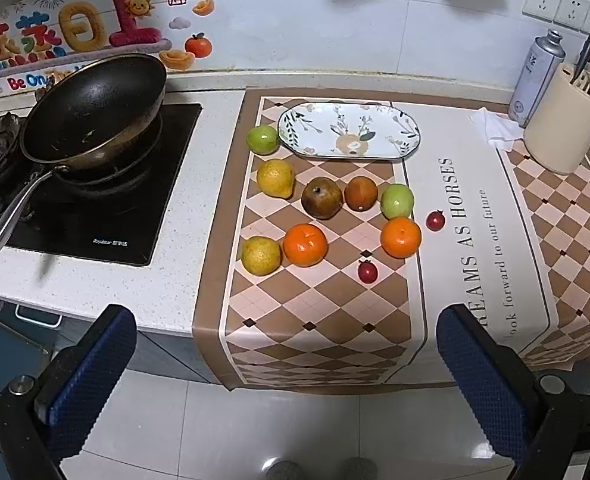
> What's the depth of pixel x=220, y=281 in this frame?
Around 536 mm.
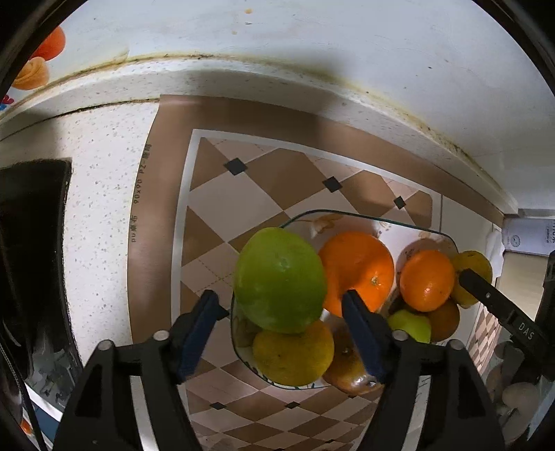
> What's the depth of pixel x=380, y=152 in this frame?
Around 186 mm.
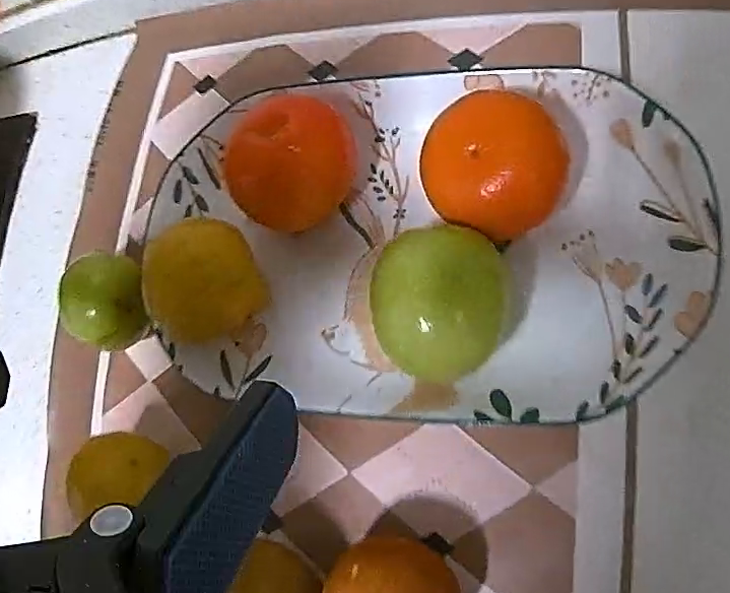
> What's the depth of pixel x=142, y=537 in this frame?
Around 80 mm.
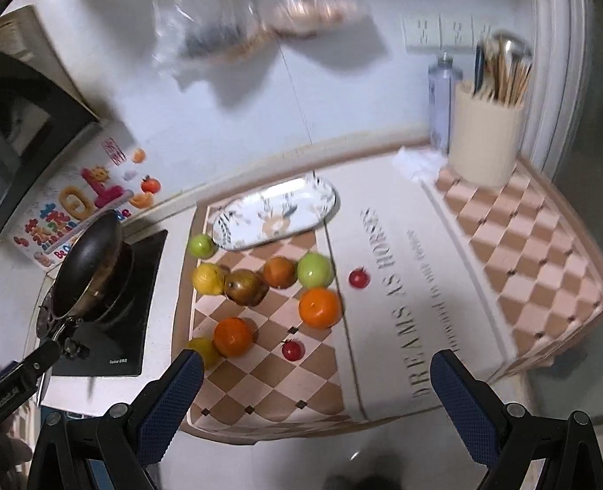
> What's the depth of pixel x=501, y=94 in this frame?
Around 347 mm.
